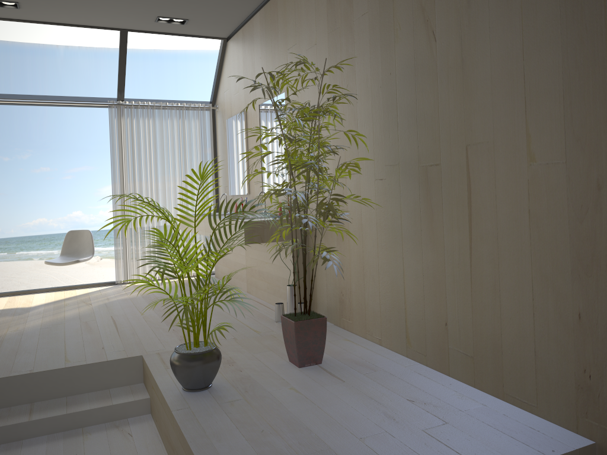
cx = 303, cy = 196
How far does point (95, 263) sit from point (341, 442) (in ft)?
48.8

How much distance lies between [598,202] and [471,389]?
1113mm

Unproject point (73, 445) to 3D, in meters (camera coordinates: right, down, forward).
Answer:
(-1.17, 1.27, 2.67)

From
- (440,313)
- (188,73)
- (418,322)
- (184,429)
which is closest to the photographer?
(184,429)

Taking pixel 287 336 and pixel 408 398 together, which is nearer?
pixel 408 398

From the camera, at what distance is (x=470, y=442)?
1.99 metres

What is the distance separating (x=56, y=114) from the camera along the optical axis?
595 inches

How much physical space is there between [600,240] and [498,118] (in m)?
0.69

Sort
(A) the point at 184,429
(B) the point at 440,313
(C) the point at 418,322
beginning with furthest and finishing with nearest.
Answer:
1. (C) the point at 418,322
2. (B) the point at 440,313
3. (A) the point at 184,429

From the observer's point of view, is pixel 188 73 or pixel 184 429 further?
pixel 188 73

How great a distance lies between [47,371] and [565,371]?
2717mm

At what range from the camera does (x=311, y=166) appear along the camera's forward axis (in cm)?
292

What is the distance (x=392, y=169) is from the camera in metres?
3.08

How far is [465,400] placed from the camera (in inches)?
93.6

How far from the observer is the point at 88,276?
15.4 m

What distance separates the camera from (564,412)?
2.07 metres

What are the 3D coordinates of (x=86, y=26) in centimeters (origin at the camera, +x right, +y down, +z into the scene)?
(-220, -172, 531)

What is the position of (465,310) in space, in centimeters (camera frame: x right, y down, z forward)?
(79, 56, 256)

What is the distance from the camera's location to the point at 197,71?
53.2 ft

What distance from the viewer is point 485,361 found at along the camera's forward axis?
245 centimetres

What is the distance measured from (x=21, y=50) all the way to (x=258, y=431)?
616 inches

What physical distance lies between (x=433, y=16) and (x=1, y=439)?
3.12 metres

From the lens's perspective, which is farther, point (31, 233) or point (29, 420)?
point (31, 233)
